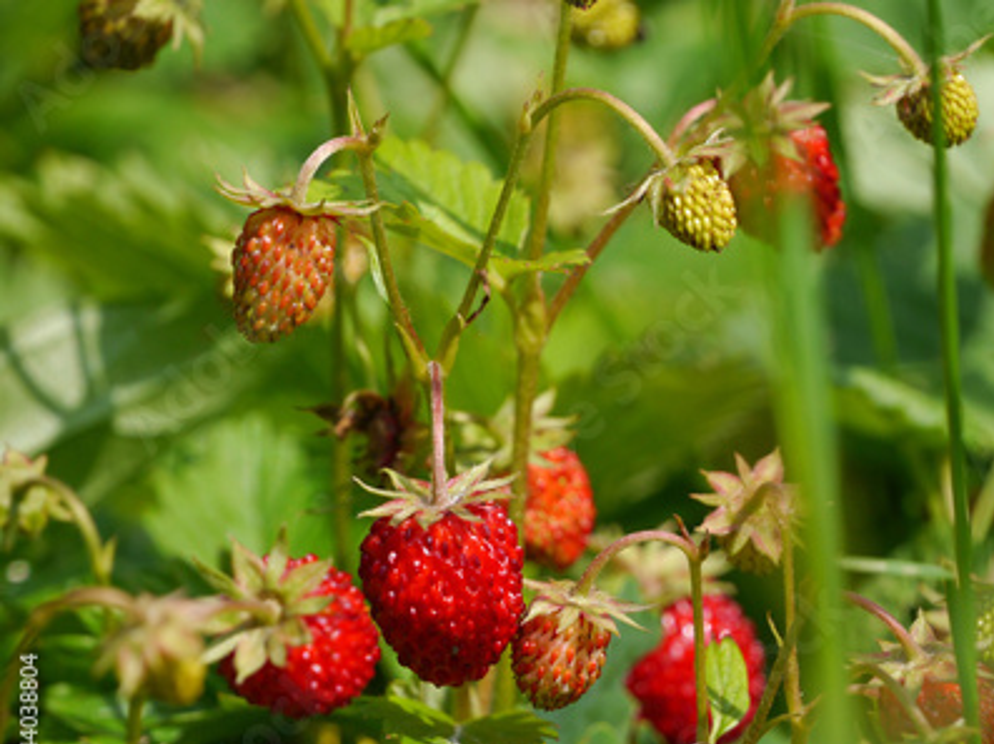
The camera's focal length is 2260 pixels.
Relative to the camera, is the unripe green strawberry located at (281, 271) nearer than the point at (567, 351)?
Yes
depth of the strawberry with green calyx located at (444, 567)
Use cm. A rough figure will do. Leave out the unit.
18
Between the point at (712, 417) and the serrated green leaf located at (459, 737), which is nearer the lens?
serrated green leaf located at (459, 737)
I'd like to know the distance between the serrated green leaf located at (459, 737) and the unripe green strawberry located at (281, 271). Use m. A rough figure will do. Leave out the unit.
0.04
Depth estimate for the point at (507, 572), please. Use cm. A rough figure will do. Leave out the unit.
18
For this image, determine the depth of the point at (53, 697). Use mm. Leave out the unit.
219
